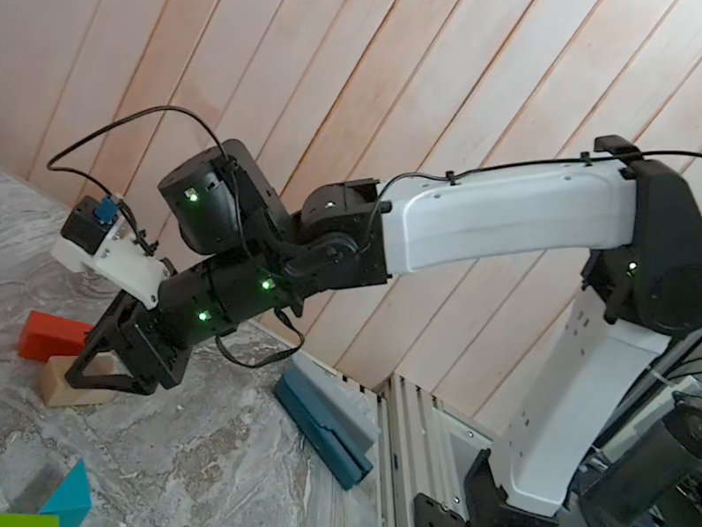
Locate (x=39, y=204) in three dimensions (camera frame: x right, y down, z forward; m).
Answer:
(-0.383, -0.068, 0.695)

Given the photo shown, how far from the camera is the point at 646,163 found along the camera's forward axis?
457 millimetres

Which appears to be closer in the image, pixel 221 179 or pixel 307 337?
pixel 221 179

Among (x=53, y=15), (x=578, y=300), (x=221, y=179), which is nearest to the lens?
(x=221, y=179)

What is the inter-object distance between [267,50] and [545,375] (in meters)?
0.475

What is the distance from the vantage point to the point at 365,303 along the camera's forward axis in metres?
0.867

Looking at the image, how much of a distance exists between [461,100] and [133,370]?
50.6 cm

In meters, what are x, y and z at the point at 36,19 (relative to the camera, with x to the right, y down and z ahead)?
(-0.396, -0.286, 0.699)

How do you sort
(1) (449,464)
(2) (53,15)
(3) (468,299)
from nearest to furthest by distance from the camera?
(2) (53,15) → (1) (449,464) → (3) (468,299)

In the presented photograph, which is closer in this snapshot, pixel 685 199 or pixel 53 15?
pixel 685 199

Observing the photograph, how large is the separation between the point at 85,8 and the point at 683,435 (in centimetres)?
96.7

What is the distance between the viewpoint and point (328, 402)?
0.715 m

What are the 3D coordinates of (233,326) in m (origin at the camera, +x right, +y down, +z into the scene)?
(-0.097, 0.047, 0.478)

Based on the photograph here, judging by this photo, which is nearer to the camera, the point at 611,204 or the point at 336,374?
the point at 611,204

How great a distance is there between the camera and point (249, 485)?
57.9 cm

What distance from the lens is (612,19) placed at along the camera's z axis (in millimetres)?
718

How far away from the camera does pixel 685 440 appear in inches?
34.65

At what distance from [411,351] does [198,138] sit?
424 mm

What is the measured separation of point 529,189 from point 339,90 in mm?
370

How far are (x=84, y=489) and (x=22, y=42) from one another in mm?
549

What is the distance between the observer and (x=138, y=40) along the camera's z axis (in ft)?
2.342

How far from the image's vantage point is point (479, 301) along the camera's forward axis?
870 mm

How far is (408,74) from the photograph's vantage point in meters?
0.740
